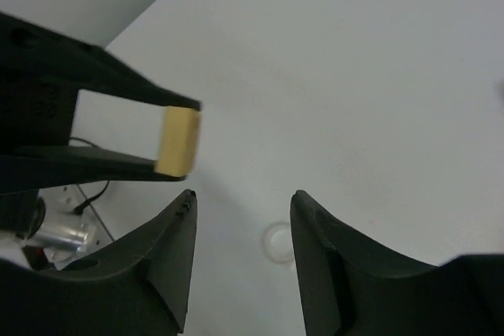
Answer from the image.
Tell me whether the jaws would still fall short of the block at (177,142) once pushed 2 cm along their axis. Reply YES or NO.
YES
What is the lateral distance, with direction, from the gripper tips to the block at (177,142) in cm?
left by 3.2 cm
